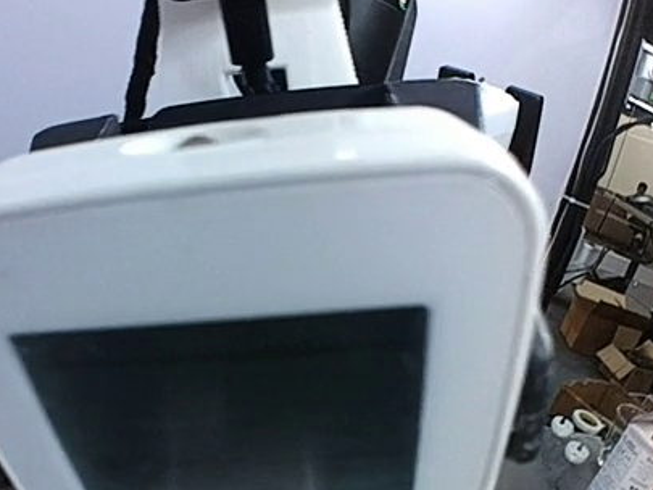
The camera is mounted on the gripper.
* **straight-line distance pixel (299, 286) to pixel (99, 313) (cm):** 1.7
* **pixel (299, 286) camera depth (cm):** 4.2
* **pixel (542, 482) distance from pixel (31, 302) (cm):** 79.5
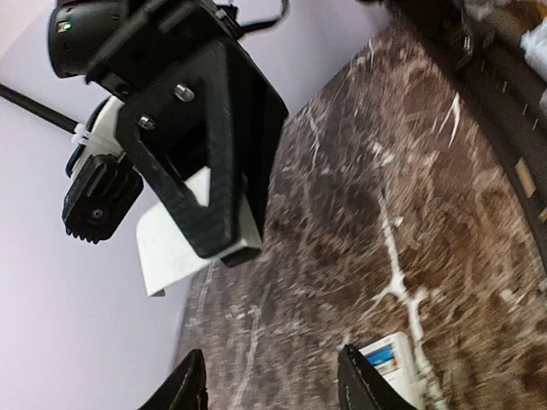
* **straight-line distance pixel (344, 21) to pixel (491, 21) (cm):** 32.1
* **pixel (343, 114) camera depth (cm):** 42.1
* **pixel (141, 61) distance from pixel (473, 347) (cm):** 24.0
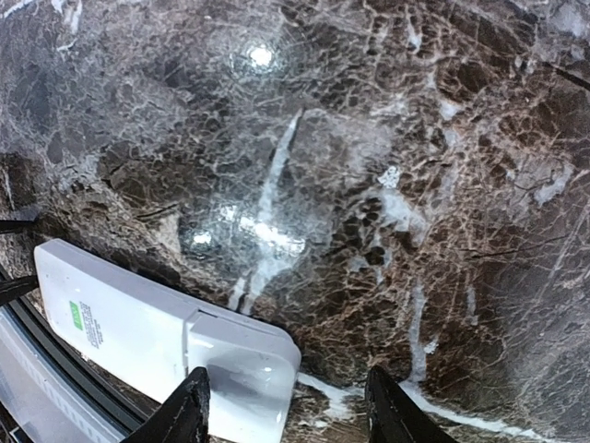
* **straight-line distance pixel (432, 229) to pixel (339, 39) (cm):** 5.8
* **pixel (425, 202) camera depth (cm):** 8.0
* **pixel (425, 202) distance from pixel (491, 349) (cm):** 5.4
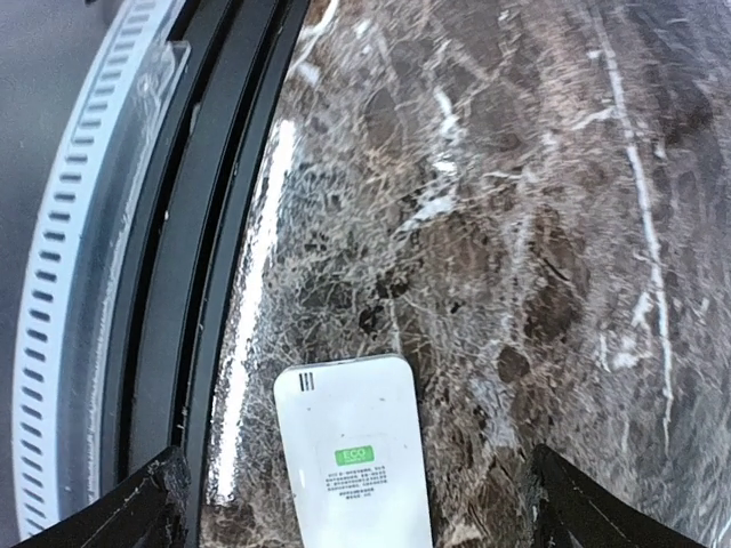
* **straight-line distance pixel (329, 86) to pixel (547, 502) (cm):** 19.0
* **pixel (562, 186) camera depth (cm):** 17.2
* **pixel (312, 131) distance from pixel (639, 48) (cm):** 22.9
